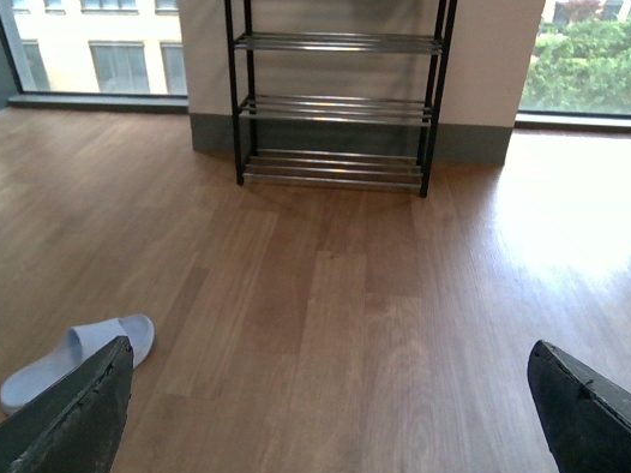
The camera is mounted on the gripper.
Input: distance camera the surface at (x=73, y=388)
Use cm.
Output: The distance from the camera to the surface at (x=73, y=388) is 7.8 centimeters.
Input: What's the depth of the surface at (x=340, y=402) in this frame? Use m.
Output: The estimated depth of the surface at (x=340, y=402) from the camera is 0.693 meters.
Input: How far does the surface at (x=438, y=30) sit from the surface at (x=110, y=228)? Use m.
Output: Measured point to point, the surface at (x=110, y=228) and the surface at (x=438, y=30) are 0.895 meters apart.
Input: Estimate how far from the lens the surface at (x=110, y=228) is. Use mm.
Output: The surface at (x=110, y=228) sits 1064 millimeters from the camera.
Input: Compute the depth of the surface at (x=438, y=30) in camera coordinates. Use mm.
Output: The depth of the surface at (x=438, y=30) is 1152 millimeters.
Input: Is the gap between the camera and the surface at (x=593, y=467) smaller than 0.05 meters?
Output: No
